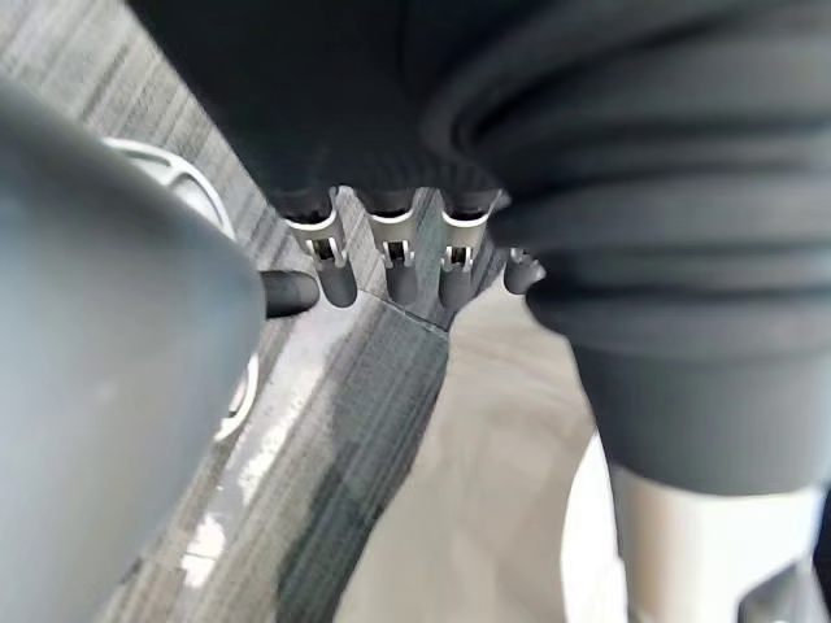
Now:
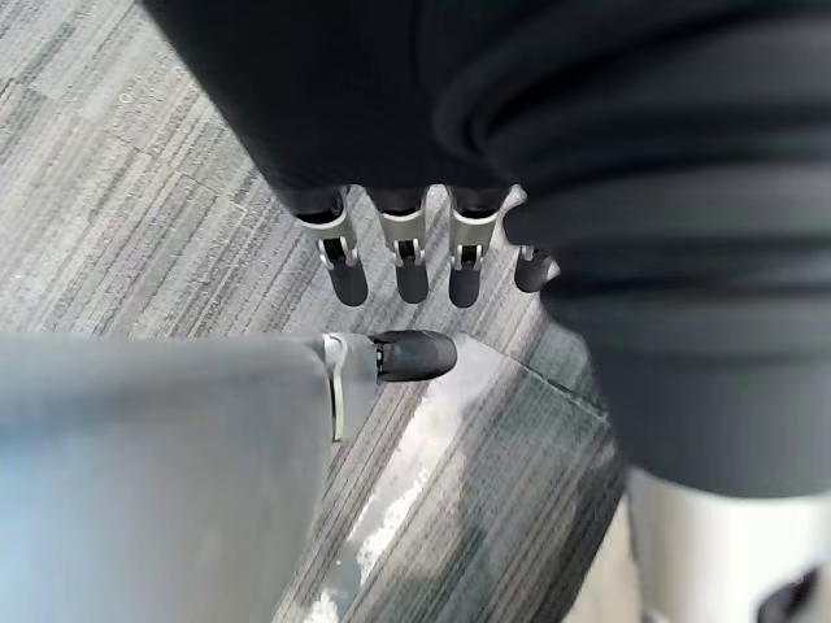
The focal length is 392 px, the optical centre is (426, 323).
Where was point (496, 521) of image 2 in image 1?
[367, 434]
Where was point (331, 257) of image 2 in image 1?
on the gripper
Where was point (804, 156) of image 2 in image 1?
on the gripper
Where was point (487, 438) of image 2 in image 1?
[354, 365]
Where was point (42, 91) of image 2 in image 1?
out of view
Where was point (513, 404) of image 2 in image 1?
[376, 334]
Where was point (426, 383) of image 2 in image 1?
[292, 320]
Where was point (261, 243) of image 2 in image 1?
hidden
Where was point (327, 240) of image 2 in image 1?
on the gripper
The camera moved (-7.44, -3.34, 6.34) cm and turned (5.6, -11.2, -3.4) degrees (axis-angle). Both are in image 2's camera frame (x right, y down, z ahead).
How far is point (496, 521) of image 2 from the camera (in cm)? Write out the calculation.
In image 1: (367, 434)
Lens distortion: small
With the camera's turn undone = (367, 434) rotated by (-5.6, 11.2, 3.4) degrees = (436, 474)
Parallax in x = 436 - 496 = -60 px
Pixels from centre = 436 - 426 = 10 px
Depth = (focal length * move right - pixels from centre * move ahead) / parallax = (392 * (-7.44) - 10 * 6.34) / (-60) = (-2916.48 - 63.4) / (-60) = -2979.88 / (-60) = 49.7 cm
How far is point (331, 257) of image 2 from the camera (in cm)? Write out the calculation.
In image 1: it moves with the camera, so can't triangulate
Depth ~ 15.0 cm
